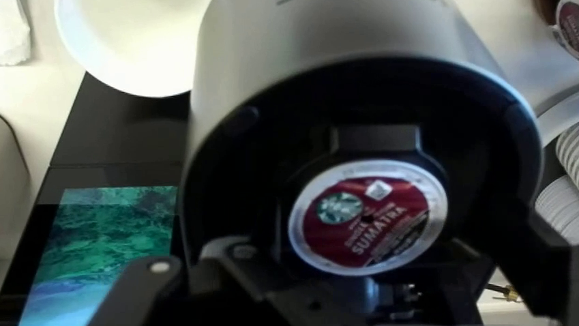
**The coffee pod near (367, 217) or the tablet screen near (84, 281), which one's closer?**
coffee pod

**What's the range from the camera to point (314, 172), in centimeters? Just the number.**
15

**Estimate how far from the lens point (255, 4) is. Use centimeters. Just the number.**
17

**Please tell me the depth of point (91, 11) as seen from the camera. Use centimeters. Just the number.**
28

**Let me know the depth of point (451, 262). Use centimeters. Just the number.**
20

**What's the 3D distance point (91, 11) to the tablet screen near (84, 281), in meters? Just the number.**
0.15

